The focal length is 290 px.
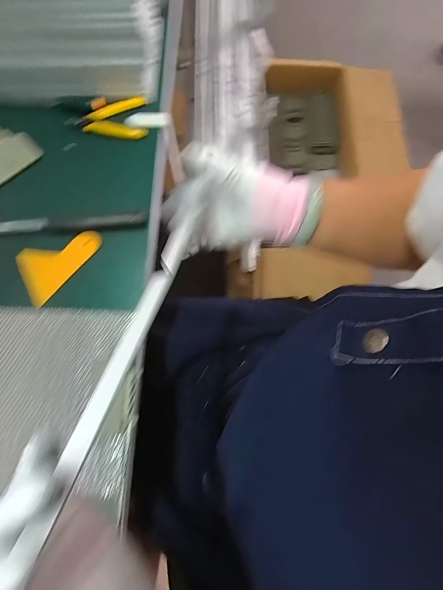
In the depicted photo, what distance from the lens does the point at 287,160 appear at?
0.83 meters

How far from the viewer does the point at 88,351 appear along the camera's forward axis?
1.160 feet

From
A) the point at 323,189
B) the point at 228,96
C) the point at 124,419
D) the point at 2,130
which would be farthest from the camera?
the point at 228,96

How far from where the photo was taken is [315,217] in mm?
304

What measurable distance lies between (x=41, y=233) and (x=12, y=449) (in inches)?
10.65

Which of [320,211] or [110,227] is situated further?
[110,227]

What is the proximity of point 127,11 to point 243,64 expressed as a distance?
0.47 m

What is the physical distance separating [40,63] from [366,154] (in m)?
0.73

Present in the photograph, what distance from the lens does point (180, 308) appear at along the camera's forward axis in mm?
490

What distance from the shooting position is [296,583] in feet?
0.55

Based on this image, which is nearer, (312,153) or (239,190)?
(239,190)

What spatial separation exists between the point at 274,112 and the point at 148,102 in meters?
0.28

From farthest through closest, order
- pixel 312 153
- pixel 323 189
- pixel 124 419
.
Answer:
pixel 312 153 > pixel 124 419 > pixel 323 189

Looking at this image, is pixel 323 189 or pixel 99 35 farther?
pixel 99 35

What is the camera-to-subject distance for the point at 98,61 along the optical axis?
43.4cm

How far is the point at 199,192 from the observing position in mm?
317

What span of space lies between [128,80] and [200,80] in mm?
313

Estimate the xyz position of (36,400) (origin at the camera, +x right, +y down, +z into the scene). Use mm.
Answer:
(-214, 122, 334)

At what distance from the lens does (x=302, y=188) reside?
297 mm

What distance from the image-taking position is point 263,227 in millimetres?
315

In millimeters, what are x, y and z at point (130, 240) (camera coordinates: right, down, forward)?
(-132, -79, 421)

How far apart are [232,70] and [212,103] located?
0.14 meters

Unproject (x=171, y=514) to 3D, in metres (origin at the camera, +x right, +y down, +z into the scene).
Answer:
(-0.066, 0.289, 0.380)
